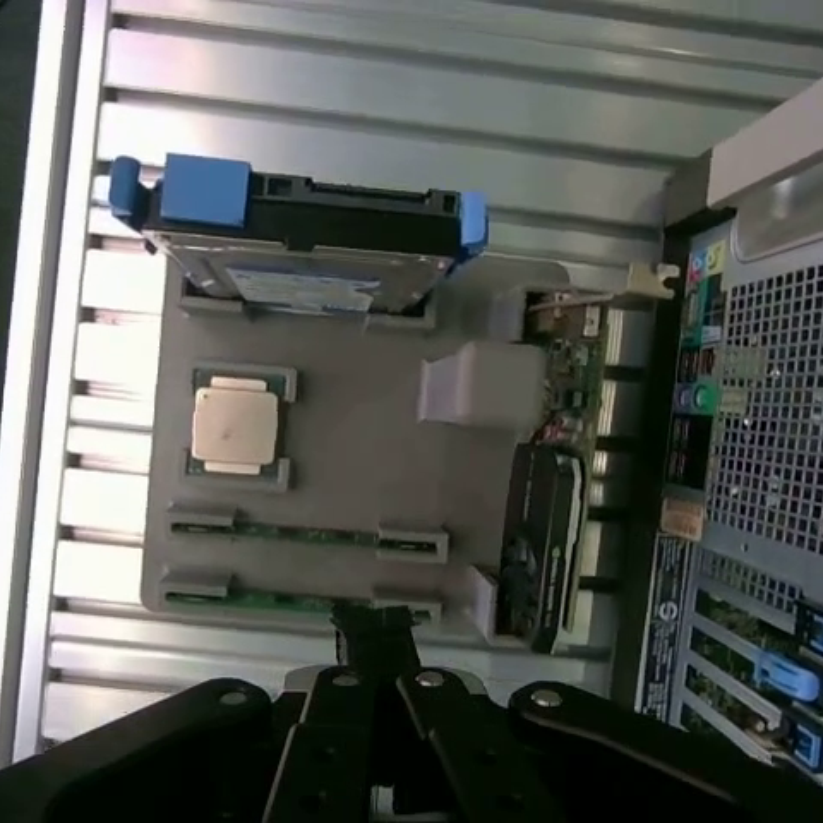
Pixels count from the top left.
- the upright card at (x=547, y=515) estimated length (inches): 3.6
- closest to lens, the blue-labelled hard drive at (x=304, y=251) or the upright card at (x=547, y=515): blue-labelled hard drive
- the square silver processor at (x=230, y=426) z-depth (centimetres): 34.9
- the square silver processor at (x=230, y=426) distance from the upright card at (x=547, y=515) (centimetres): 16.2
